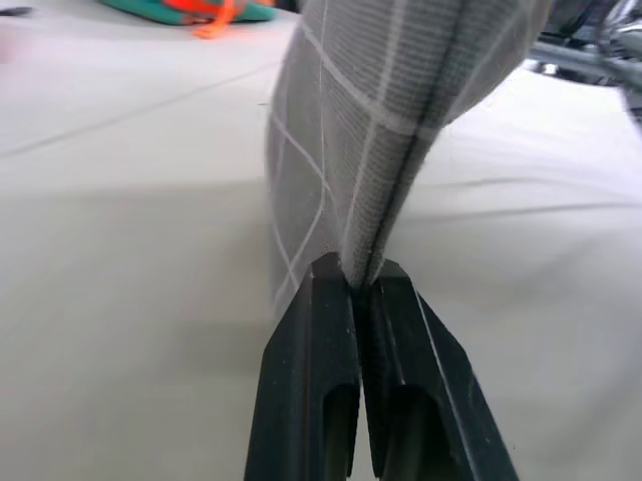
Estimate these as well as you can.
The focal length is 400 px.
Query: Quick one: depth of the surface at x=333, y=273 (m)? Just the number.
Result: 0.075
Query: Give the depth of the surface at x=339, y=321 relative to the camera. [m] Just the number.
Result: 0.065
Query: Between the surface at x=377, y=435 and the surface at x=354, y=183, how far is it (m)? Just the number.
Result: 0.043
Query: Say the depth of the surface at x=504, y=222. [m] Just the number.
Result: 0.236
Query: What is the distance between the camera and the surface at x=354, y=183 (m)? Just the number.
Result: 0.070
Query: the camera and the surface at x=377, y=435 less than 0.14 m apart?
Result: yes
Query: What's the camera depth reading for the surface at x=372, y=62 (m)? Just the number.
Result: 0.065
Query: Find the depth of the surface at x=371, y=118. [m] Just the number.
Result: 0.064
